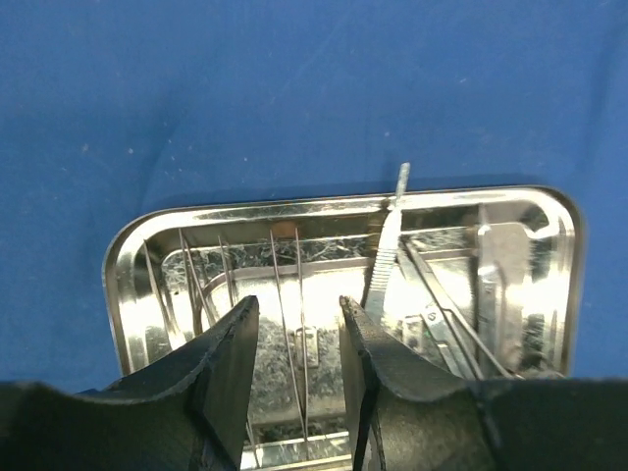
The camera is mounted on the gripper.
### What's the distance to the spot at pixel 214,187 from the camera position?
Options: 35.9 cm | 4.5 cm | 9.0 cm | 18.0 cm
18.0 cm

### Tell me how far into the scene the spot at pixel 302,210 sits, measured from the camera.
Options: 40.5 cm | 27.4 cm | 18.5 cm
18.5 cm

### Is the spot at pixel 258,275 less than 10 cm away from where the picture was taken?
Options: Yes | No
No

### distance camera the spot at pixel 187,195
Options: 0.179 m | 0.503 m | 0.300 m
0.179 m

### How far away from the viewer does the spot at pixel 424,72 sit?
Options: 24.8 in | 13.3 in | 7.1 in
7.1 in

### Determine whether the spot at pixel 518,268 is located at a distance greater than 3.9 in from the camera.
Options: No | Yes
Yes

